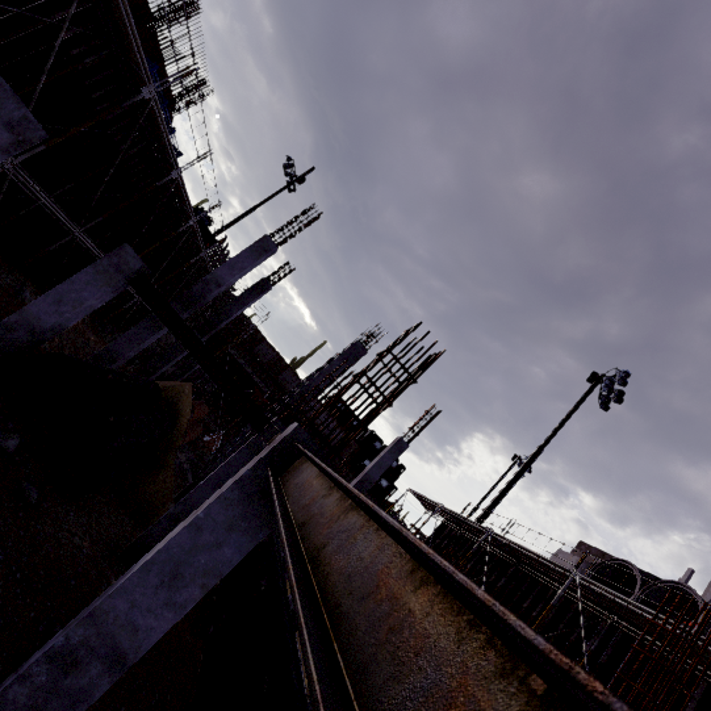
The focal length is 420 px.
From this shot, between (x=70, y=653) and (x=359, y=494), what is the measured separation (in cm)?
382

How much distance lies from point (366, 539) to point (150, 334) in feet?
45.0

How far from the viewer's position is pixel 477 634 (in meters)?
0.92

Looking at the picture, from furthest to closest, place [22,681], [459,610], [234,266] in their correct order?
[234,266] > [22,681] > [459,610]

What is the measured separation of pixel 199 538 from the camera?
163 inches

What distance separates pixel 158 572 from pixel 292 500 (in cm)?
187

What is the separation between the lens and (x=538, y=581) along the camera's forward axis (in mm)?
13787

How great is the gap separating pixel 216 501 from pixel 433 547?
17.6 metres

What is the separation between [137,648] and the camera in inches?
154

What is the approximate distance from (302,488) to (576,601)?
1230cm

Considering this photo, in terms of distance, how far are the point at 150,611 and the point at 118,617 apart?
258 millimetres

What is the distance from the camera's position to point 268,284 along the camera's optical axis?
775 inches

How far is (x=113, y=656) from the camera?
3870 millimetres

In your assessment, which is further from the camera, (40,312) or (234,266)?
(234,266)

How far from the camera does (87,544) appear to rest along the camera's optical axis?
7.54 m

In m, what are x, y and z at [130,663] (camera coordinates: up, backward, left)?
(-2.70, -3.89, 1.98)

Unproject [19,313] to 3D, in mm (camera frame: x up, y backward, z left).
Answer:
(864, -8421, 6706)

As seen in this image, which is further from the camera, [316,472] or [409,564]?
[316,472]

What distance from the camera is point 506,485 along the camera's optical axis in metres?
20.6

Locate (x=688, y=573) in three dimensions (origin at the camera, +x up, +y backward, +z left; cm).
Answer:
(-3102, -6159, -4762)

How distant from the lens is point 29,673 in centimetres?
372

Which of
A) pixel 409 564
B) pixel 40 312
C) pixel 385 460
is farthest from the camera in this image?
pixel 385 460

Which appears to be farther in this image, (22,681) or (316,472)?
(22,681)
